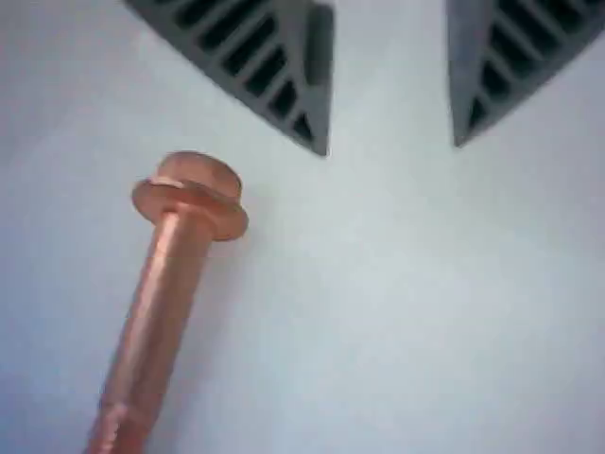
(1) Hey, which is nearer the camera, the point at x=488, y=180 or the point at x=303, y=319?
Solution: The point at x=488, y=180.
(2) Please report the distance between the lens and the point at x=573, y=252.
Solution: About 8 in.
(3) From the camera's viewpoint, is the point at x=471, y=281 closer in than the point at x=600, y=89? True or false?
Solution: False.
